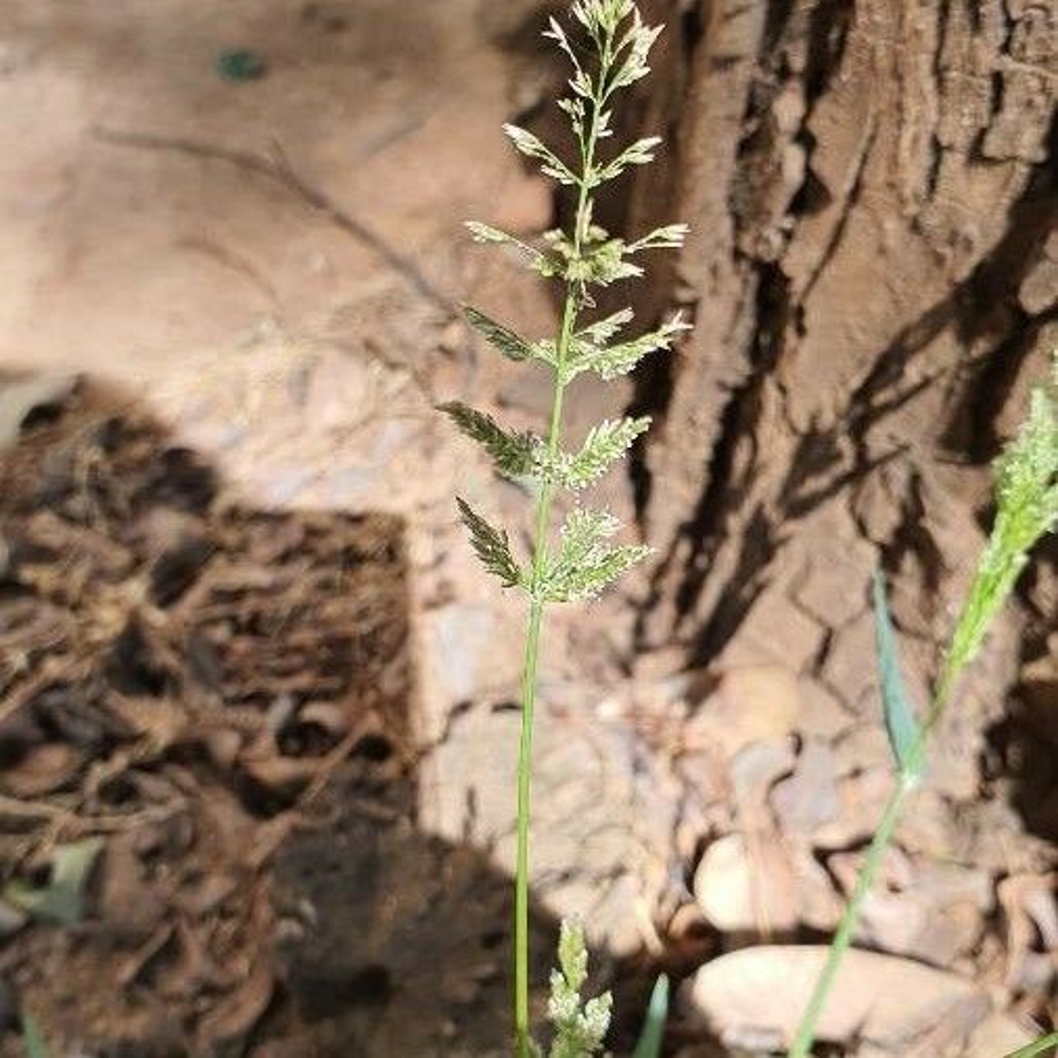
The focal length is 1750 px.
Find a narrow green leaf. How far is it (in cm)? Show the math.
Position in the image: (893, 686)
Opposite edges: (875, 573), (908, 776)
Apparent size = √((908 - 875)² + (776 - 573)²) = 206 px
True size ≈ 3.0 cm
Depth = focal length × true size / apparent size = 1750 × 3.0 / 206 = 25.5 cm
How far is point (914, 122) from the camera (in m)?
0.315
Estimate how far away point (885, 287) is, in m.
0.336
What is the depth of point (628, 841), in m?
0.381
